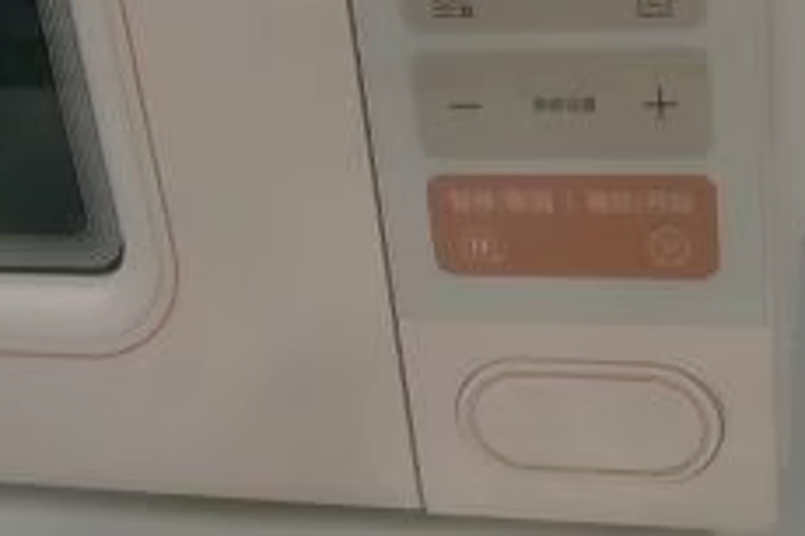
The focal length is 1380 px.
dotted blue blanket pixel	Dotted blue blanket not found.
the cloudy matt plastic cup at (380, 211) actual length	No cloudy matt plastic cup visible.
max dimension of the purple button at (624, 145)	Not visible.
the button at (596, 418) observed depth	29 cm.
